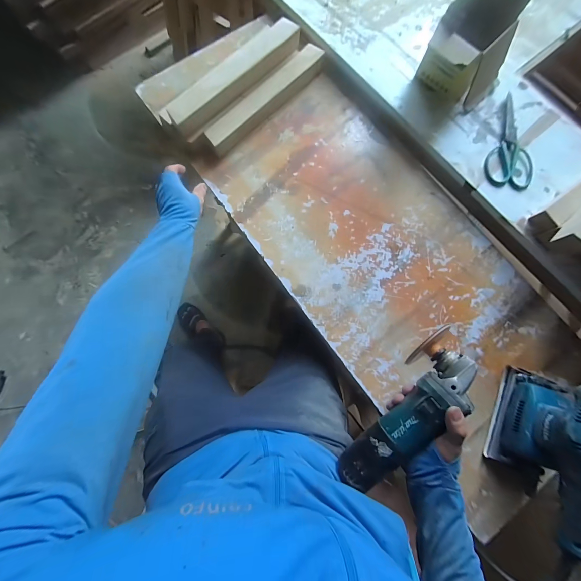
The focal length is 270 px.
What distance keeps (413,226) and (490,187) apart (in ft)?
0.574

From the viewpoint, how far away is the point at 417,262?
593mm

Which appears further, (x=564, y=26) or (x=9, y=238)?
(x=9, y=238)

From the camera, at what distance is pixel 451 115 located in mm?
617

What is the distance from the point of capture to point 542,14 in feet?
2.237

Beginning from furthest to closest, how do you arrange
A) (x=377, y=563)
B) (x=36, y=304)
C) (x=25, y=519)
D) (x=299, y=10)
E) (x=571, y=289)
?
(x=36, y=304) → (x=299, y=10) → (x=571, y=289) → (x=377, y=563) → (x=25, y=519)

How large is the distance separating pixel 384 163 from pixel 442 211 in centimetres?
17.7

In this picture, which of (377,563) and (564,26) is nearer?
(377,563)

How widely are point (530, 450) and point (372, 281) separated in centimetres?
40.0

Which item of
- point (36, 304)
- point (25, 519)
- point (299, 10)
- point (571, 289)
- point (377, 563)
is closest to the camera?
point (25, 519)

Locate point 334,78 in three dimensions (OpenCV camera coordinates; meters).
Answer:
(0.109, -0.529, 0.667)

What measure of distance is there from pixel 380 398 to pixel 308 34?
0.867m

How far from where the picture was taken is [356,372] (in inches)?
21.62

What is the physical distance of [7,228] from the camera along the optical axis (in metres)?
1.336

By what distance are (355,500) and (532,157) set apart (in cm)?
78.0

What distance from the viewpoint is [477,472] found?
20.43 inches

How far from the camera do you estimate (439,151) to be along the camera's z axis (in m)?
0.607

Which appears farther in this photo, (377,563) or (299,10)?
(299,10)

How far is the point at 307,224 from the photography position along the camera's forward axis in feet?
1.981

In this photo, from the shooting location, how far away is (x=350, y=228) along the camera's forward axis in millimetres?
605

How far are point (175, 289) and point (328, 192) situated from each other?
1.339ft

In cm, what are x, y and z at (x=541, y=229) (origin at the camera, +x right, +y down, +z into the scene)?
(52.3, -12.7, 56.0)

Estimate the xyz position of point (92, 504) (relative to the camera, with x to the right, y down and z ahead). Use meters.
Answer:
(-0.148, 0.160, 0.201)
